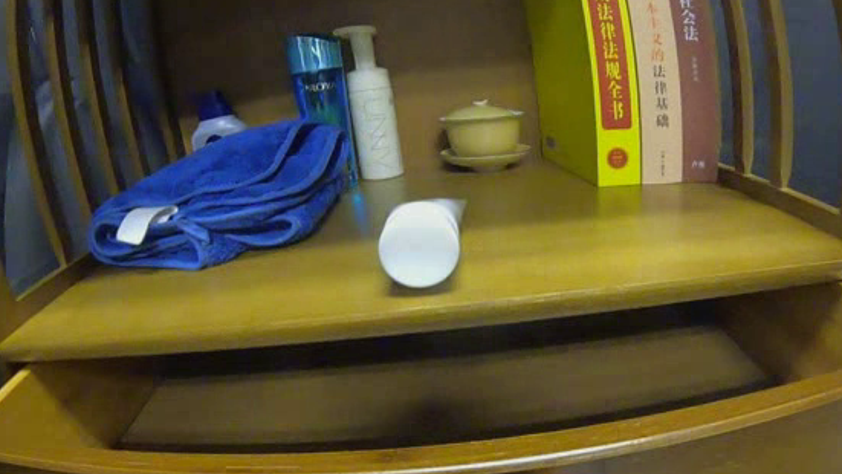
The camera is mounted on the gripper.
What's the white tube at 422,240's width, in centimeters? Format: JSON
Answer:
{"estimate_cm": 3.8}
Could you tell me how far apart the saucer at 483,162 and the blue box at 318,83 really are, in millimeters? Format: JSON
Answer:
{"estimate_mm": 196}
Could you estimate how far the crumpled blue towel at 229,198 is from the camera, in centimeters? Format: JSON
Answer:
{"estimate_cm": 31.9}
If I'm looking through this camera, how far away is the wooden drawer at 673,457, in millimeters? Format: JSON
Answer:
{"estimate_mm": 144}
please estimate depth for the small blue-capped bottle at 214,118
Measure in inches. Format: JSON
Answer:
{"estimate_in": 19.6}
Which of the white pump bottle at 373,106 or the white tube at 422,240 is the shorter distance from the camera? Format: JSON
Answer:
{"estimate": "white tube"}
